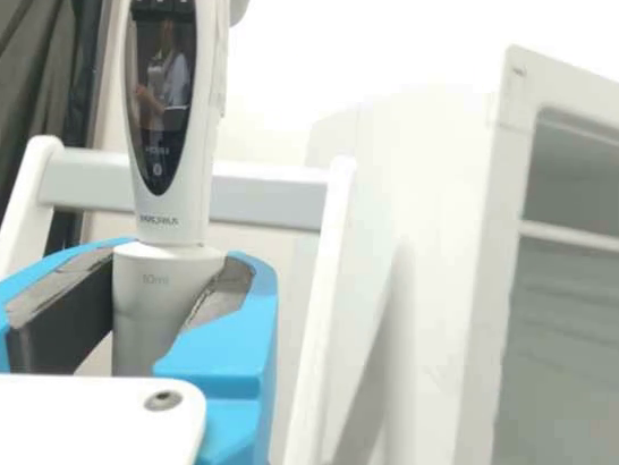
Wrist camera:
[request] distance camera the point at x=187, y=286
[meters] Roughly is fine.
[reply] 0.12
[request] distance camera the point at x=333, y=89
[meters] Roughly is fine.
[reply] 1.11
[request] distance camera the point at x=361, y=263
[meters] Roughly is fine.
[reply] 0.47
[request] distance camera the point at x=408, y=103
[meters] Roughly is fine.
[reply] 0.43
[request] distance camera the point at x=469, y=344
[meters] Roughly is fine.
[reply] 0.33
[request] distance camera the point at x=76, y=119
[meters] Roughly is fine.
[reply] 1.25
